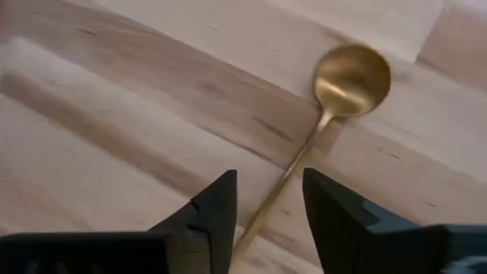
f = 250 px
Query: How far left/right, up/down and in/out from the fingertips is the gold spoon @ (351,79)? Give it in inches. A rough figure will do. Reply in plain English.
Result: 2 inches right, 2 inches up and 1 inch forward, gripper frame.
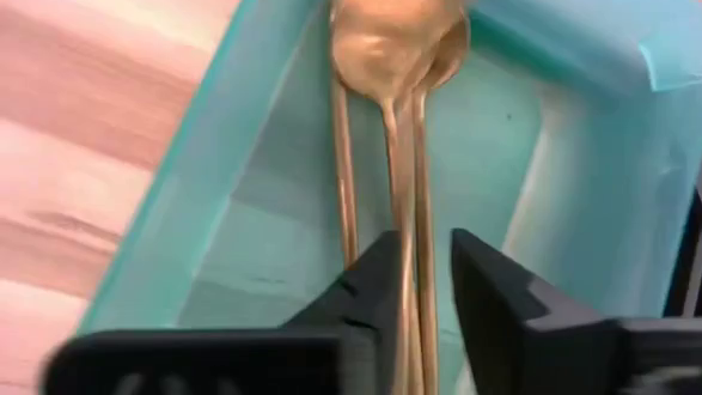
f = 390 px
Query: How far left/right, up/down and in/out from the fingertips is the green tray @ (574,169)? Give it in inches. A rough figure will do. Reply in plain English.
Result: 3 inches right, 0 inches up and 3 inches forward, gripper frame.
